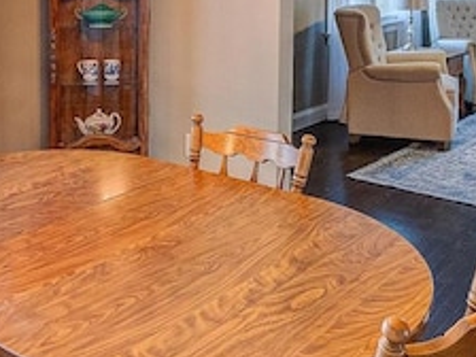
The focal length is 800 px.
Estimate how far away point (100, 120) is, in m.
4.412
